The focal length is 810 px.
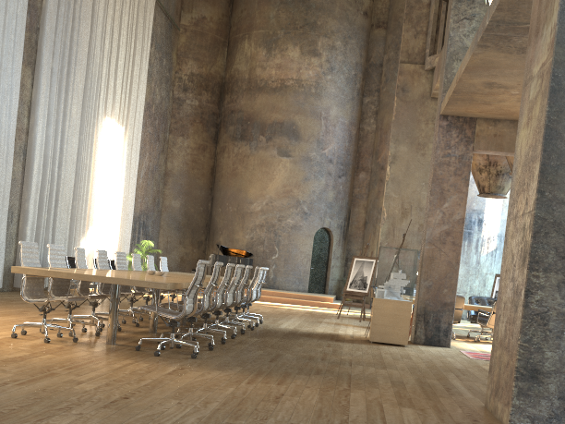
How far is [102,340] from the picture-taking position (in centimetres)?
902

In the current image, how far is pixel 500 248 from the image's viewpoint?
1094 inches

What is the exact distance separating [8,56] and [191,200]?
14.0m

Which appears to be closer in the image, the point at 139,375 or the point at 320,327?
the point at 139,375

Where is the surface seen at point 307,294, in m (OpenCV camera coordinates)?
(0.81, 2.63, 25.85)

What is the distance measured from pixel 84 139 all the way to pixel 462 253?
1343 centimetres

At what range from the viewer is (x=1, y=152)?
15.0 metres

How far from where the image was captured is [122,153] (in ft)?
74.3

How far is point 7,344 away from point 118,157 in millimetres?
14913

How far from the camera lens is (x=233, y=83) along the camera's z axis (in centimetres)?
2899

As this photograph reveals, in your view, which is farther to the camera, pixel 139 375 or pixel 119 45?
pixel 119 45

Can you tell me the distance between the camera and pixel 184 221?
93.7 feet

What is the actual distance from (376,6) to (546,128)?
2460 cm

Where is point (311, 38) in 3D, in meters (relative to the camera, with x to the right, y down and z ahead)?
(0.95, -5.74, 28.00)

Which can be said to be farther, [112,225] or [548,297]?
[112,225]

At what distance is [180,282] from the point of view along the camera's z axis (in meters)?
8.65

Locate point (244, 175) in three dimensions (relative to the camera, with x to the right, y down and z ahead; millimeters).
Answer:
(-1320, -1239, 28036)

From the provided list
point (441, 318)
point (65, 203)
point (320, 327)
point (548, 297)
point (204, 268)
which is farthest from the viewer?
point (65, 203)

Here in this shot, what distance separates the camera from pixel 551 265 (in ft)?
19.9

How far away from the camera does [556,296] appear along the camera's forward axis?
6.03 m

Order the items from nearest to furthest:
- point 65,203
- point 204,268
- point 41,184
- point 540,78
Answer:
point 540,78
point 204,268
point 41,184
point 65,203

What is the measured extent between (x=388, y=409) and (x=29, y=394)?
2748mm

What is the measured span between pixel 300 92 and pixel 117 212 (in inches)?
330
